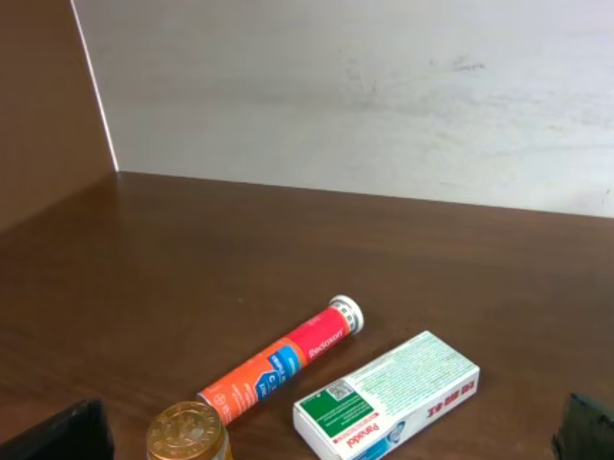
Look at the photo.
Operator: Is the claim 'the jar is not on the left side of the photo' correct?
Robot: No.
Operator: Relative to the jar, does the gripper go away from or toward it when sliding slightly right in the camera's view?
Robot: Away from.
